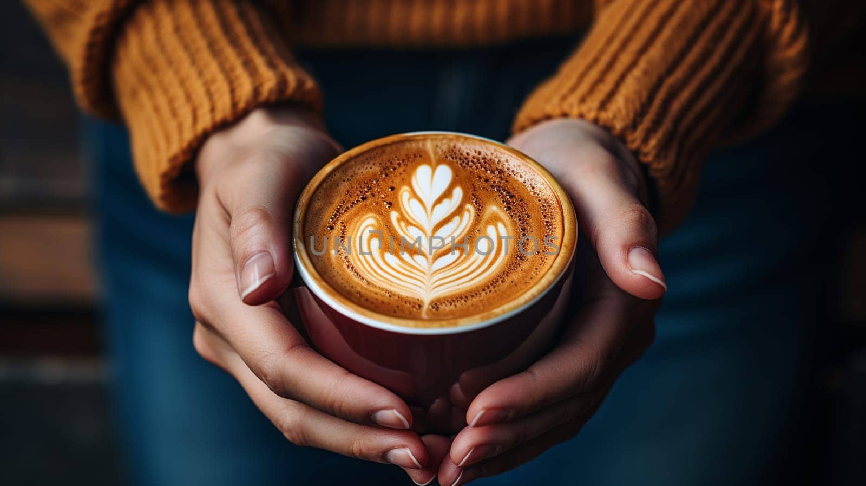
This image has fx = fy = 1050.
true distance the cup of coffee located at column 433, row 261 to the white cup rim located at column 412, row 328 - 5 cm
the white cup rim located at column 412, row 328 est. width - 9 cm
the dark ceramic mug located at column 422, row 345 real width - 9 cm
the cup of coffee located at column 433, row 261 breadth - 9 cm
